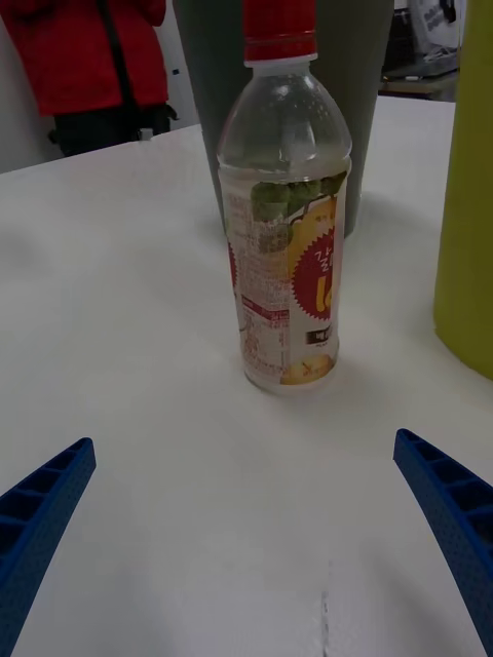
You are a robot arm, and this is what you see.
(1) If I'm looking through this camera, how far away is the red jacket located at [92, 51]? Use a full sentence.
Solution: The distance between the lens and the red jacket located at [92, 51] is 1096 millimeters.
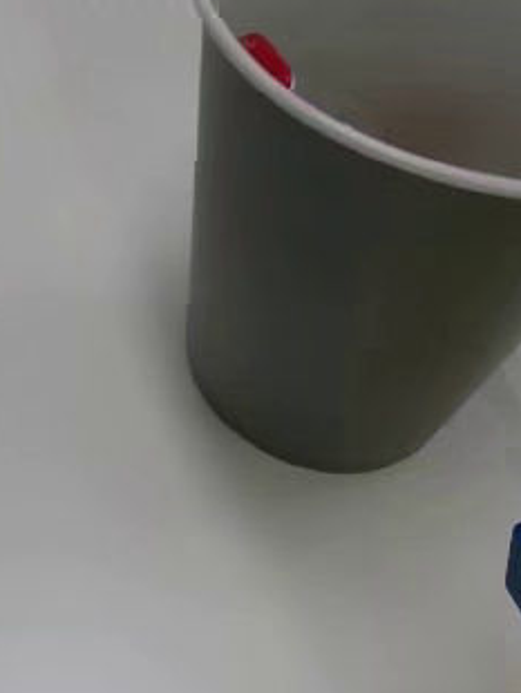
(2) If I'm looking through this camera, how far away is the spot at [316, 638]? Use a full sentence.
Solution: The distance between the lens and the spot at [316, 638] is 417 millimeters.
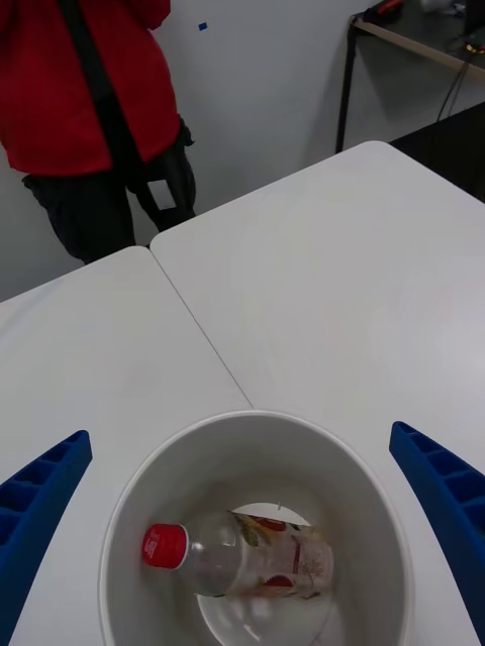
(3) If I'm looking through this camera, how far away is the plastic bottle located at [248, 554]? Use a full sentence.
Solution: The distance between the lens and the plastic bottle located at [248, 554] is 335 millimeters.
